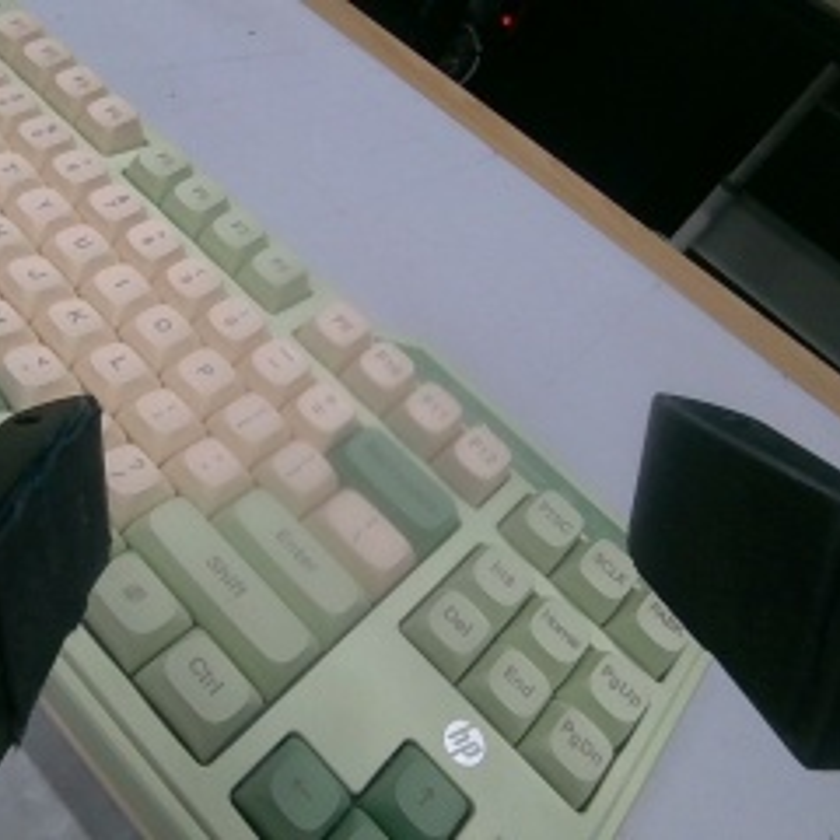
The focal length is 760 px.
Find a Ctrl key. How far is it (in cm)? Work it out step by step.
Pixel: (194, 687)
Edge pixels: (166, 654), (234, 734)
Size in the image = sqrt((234 - 166)^2 + (734 - 654)^2) = 105 px
Physical size: about 2.1 cm
Distance from the camera = focal length * physical size / size in the image = 760 * 2.1 / 105 = 15.2 cm
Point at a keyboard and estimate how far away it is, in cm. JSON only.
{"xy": [379, 656], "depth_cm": 18.0}
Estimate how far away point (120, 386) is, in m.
0.197
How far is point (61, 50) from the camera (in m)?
0.275
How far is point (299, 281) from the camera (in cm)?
24.1
